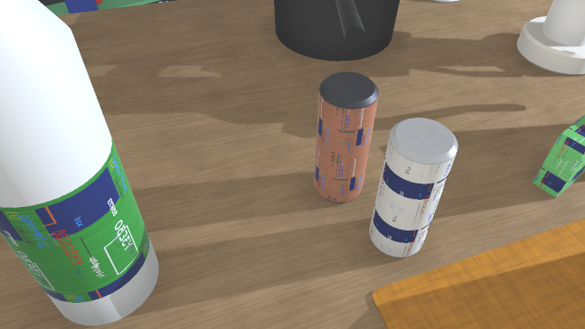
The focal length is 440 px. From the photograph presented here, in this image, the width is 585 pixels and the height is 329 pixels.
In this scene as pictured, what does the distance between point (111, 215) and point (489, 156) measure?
41.6cm

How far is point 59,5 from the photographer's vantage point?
1644mm

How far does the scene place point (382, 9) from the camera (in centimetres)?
61.6

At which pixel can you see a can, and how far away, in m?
(344, 135), 0.392 m

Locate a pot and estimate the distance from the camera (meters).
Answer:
[316,4], 0.598 meters

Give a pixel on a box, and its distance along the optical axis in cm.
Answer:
[577, 149], 42.7 cm

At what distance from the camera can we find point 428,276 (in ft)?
1.321

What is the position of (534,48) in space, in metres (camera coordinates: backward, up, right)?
(-0.642, 0.173, 0.361)

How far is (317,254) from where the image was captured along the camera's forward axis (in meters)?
0.422

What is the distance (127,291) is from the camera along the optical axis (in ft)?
1.190

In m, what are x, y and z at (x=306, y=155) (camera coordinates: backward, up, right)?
(-0.516, 0.011, 0.017)

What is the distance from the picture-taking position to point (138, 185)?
482 millimetres

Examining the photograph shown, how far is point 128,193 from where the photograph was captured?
331 mm

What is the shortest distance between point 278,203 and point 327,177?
0.063 meters

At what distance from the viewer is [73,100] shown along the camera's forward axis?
0.813 ft

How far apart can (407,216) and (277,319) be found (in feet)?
0.461
